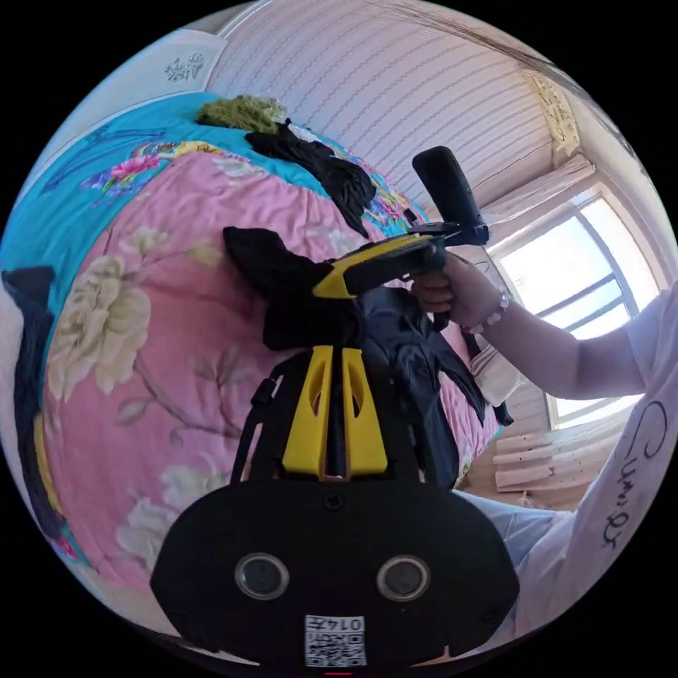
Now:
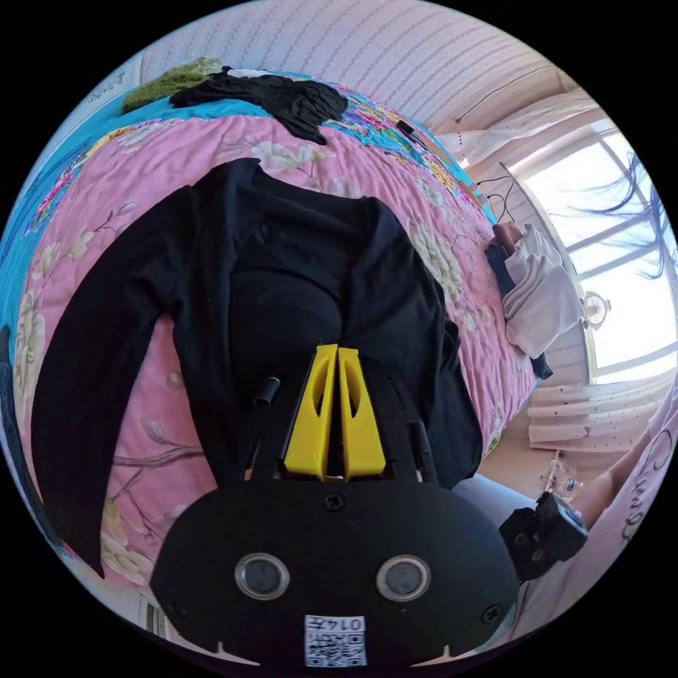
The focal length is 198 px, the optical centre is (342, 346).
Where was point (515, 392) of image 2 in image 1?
[481, 430]
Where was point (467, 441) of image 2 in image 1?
[448, 455]
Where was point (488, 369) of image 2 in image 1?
[460, 408]
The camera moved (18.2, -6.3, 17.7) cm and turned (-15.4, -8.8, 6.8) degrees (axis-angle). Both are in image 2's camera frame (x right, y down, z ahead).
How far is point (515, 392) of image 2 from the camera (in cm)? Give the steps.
Same point in image 1: (481, 430)
Lens distortion: too large to triangulate
Depth ~ 61.1 cm
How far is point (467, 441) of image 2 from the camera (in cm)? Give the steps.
Same point in image 1: (448, 455)
Lens distortion: too large to triangulate
Depth ~ 39.4 cm
